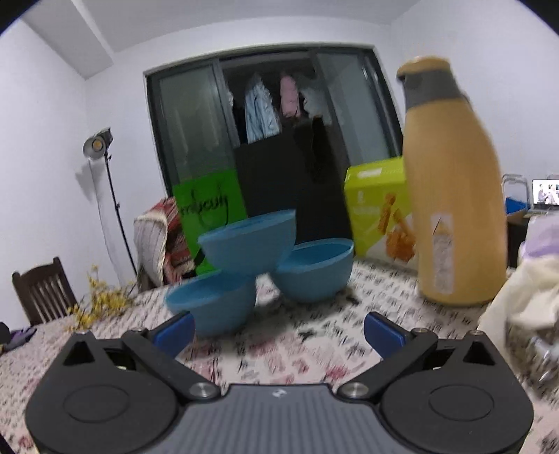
What is the range offset of point (x=252, y=46) behind point (x=74, y=256)? Tell me briefly.
By about 0.56 m.

What is the range offset of point (x=285, y=95) behind point (x=391, y=345)? Tell me briefly.
By about 2.44 m.

What is the range offset of point (x=390, y=151) behind point (x=88, y=318)? Tell me briefly.
By about 1.94 m.

What's the camera depth reading for point (x=403, y=114)? Tell me briefly.
Around 2.31 m.

How far is point (x=285, y=95) from point (x=391, y=345)? Tell me briefly.
Around 3.03 m, point to point.

